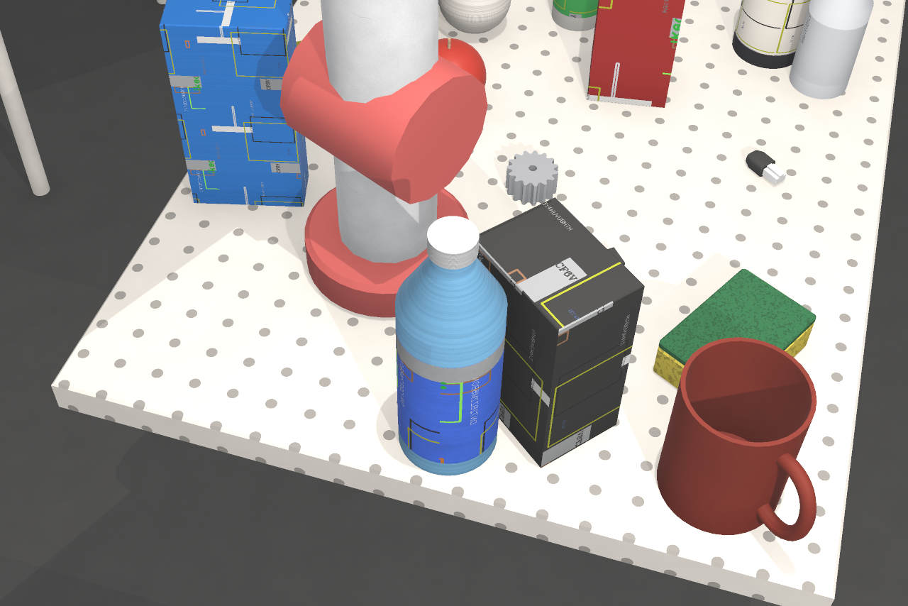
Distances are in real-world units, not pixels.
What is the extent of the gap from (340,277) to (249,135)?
0.135 m

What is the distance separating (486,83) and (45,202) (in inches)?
46.72

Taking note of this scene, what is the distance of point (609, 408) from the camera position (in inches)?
33.80

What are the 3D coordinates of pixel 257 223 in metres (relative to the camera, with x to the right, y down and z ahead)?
(-0.156, -0.063, 1.003)

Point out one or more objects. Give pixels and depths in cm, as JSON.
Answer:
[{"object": "box", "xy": [235, 100], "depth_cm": 93.1}, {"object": "plug", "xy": [765, 167], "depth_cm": 104.0}]

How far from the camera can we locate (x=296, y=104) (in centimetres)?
84.9

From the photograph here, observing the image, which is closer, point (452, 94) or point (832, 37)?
point (452, 94)

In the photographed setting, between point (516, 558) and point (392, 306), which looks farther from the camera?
point (516, 558)

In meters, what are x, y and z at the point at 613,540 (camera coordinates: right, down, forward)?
(0.105, 0.156, 0.829)

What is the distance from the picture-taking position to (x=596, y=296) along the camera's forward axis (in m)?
0.763

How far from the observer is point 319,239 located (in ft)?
3.101

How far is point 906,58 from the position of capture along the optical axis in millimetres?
2361

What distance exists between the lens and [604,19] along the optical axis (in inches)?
40.93

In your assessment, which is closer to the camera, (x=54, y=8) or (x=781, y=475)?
(x=781, y=475)

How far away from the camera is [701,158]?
1061 mm

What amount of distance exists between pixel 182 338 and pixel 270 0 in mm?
253

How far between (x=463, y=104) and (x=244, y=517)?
100.1 centimetres

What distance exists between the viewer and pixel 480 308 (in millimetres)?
745
